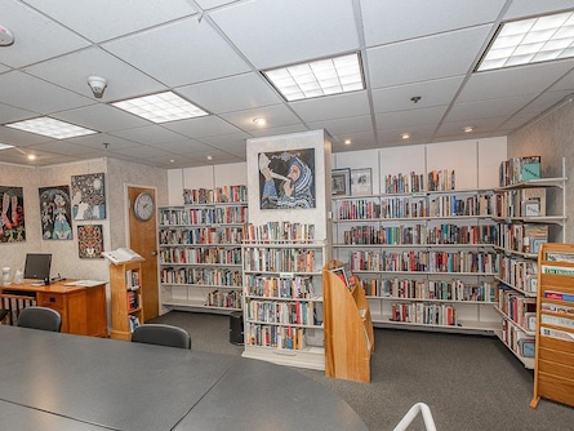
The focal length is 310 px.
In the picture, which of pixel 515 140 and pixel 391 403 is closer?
pixel 391 403

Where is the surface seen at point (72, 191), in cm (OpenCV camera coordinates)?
(-351, -38, 469)

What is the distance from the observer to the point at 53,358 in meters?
1.63

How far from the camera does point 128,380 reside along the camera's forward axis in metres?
1.42

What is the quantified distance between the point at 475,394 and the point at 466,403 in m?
0.23

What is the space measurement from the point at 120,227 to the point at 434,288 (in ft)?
16.0

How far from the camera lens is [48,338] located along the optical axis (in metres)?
1.91

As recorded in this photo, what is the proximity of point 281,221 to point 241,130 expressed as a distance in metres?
1.21

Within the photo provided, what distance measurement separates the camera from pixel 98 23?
5.18 feet

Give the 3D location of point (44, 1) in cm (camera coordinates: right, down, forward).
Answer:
(-115, -100, 139)

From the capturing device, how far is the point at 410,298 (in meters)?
4.72

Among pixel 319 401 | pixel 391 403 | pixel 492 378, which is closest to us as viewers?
pixel 319 401

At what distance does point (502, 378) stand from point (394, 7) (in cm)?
359

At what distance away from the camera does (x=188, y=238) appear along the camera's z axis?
5.56 metres

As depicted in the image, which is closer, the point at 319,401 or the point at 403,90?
the point at 319,401

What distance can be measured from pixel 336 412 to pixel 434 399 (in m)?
2.21

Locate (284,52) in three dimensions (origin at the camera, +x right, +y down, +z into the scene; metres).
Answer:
(-0.04, -1.02, 2.03)

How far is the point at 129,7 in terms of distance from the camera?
1490 mm

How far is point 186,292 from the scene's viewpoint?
18.9 feet

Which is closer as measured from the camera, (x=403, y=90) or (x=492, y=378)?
(x=403, y=90)

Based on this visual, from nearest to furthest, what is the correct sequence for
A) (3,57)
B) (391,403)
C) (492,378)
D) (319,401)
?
(319,401)
(3,57)
(391,403)
(492,378)

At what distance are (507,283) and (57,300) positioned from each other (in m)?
5.67

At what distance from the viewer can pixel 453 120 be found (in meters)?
3.80
